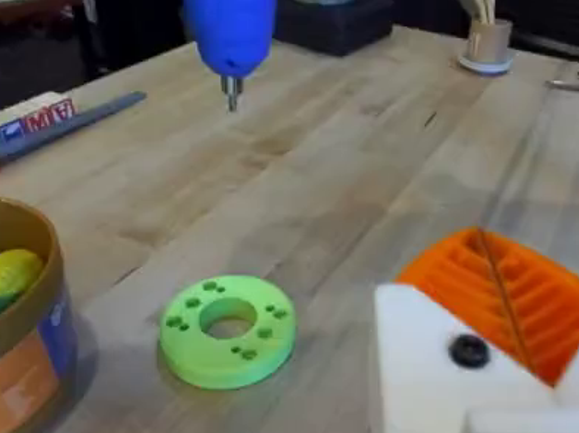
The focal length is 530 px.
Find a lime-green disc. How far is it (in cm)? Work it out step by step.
Position in the image: (218, 363)
Endpoints: (160, 332), (294, 332)
Apparent size = 294 - 160 = 134 px
True size ≈ 8.6 cm
Depth = focal length · true size / apparent size = 530 · 8.6 / 134 = 34.0 cm
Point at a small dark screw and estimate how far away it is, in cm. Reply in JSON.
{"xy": [466, 348], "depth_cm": 11.2}
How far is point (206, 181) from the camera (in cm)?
52.5
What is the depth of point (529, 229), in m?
0.492
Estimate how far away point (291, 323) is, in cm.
35.7
